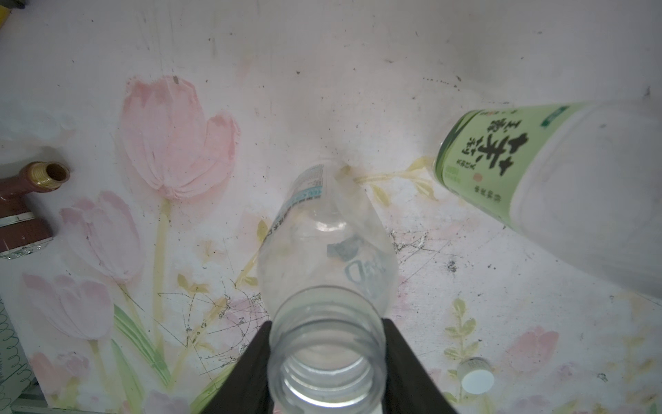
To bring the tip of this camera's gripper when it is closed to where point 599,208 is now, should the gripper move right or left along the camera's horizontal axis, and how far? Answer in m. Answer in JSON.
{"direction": "right", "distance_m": 0.092}

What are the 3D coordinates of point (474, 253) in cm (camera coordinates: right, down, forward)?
(15.6, 5.2, 24.5)

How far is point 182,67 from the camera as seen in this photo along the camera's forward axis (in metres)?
0.202

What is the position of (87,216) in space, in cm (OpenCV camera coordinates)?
(-25.5, 1.6, 24.7)

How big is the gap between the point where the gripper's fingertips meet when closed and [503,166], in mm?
112

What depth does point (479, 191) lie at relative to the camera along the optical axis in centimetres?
13.0

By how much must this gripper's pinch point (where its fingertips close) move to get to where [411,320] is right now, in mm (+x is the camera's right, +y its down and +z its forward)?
(99, 81, 177)

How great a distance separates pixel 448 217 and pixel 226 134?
0.753 ft

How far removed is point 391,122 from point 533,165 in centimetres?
12.5

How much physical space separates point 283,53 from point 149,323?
329 millimetres

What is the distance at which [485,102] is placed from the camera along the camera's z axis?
0.665 ft

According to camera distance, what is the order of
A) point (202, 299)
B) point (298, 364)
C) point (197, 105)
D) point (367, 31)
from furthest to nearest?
point (202, 299) → point (197, 105) → point (367, 31) → point (298, 364)

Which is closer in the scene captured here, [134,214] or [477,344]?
[134,214]

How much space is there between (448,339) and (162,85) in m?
0.393

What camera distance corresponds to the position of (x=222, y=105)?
210 mm

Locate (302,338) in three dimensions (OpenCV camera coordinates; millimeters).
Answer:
(-7, 38, 69)

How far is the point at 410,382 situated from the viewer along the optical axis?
6.3 cm

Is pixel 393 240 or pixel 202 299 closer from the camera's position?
pixel 393 240

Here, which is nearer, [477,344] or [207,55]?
[207,55]

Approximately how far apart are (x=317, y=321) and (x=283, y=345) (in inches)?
0.49

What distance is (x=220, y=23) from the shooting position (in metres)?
0.192

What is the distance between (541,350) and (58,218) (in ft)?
1.867

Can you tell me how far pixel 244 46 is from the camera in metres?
0.196

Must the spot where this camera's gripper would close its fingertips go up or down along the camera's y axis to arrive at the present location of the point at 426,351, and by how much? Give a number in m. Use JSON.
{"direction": "down", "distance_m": 0.123}

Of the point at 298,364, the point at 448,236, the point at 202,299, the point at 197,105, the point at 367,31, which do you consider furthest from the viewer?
the point at 202,299

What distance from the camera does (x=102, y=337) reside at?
29.6cm

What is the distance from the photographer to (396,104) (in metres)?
0.205
